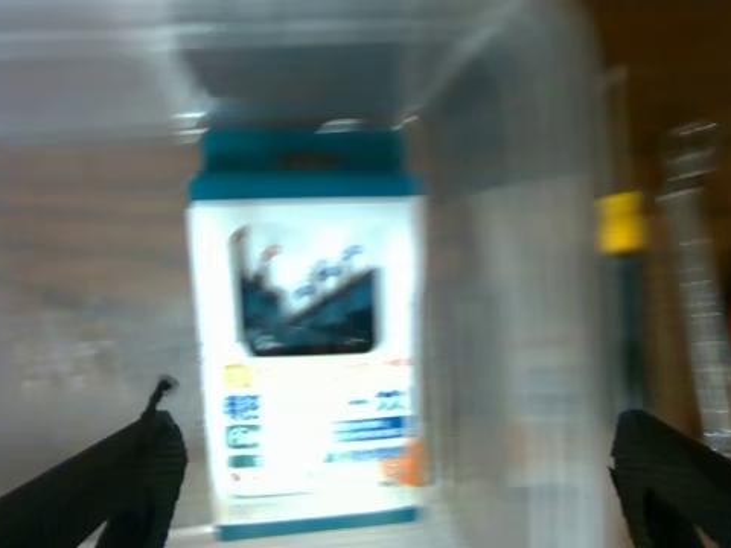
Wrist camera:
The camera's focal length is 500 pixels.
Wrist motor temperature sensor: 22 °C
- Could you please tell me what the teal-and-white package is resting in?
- The teal-and-white package is inside a clear plastic container.
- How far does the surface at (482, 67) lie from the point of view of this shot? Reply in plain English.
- It's 7.5 inches away.
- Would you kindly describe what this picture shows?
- A blurry view from above shows a teal-and-white package in a clear plastic container on a brown wooden-looking surface, with dark gripper tips at the lower corners.
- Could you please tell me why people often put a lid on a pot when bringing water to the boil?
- A lid keeps heat in, so the water boils sooner.
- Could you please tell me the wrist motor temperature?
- 22 °C
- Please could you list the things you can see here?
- Teal-and-white package, clear container, yellow-and-dark slender object, long silvery object, dark gripper tips
